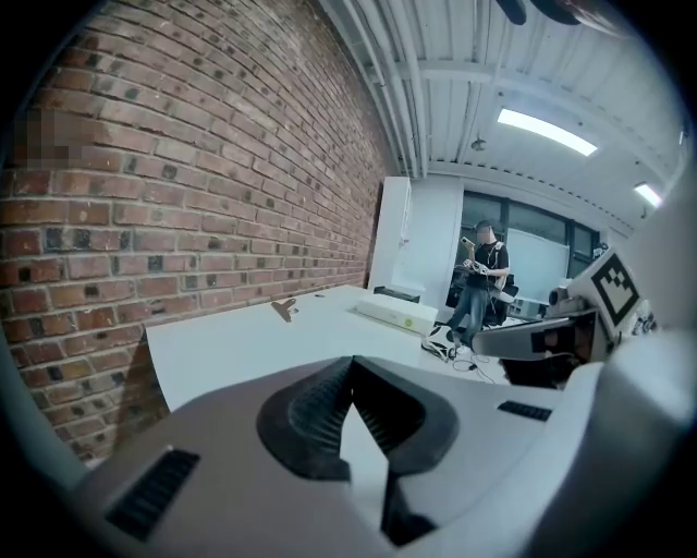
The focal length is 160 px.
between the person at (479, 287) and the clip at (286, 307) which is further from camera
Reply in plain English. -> The person.
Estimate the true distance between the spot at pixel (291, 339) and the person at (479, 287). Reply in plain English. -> That's roughly 81 inches.
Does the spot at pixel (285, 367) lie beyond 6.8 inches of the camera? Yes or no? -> Yes
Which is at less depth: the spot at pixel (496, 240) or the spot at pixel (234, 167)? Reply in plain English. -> Going with the spot at pixel (234, 167).
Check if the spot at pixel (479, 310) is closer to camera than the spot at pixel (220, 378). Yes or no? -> No
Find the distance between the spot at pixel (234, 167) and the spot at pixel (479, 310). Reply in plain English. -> Best guess: 94 inches.
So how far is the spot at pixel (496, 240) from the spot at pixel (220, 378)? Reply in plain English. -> It's about 99 inches.
